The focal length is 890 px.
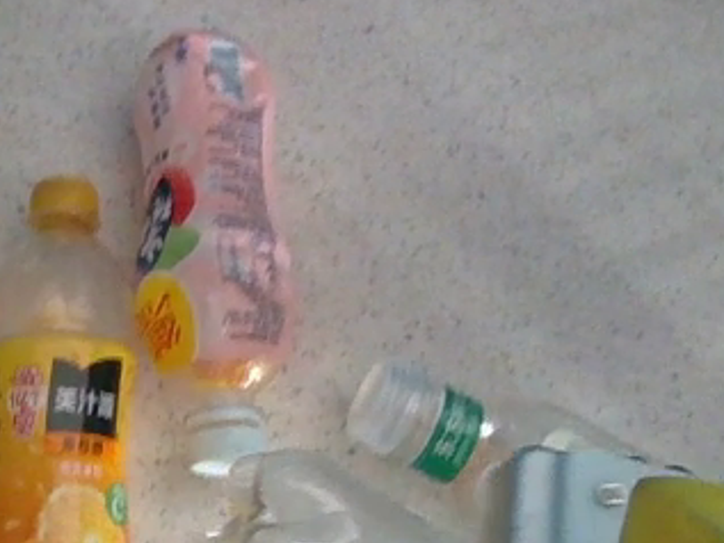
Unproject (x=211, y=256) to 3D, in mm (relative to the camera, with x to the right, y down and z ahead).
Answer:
(-62, -6, 361)

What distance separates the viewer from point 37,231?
14.47 inches

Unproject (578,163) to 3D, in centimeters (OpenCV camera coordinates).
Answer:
(13.4, -6.9, 57.3)

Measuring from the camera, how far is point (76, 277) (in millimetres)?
348

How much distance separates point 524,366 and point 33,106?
0.288 meters

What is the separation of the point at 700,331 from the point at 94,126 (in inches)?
14.24

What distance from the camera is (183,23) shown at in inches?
19.65

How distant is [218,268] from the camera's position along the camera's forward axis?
1.180 feet

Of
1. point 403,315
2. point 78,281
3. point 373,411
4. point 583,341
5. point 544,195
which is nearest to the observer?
point 78,281

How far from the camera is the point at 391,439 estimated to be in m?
0.391

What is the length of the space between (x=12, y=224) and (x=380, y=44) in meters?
0.262

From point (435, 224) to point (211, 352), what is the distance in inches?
7.49

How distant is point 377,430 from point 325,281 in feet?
0.309

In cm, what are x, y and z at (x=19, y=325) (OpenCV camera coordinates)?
(-12.9, 2.1, 32.5)

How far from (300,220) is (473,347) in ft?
0.364

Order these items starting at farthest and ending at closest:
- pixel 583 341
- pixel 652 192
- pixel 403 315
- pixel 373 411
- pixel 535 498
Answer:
pixel 652 192, pixel 583 341, pixel 403 315, pixel 373 411, pixel 535 498

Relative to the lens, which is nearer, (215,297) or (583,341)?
(215,297)

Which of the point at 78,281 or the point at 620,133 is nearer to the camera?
the point at 78,281

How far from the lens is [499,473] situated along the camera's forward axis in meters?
0.232

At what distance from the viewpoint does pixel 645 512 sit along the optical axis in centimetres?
9.5

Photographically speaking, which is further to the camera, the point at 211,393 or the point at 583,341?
the point at 583,341

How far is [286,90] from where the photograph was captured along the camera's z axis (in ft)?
1.662

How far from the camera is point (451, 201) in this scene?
516mm
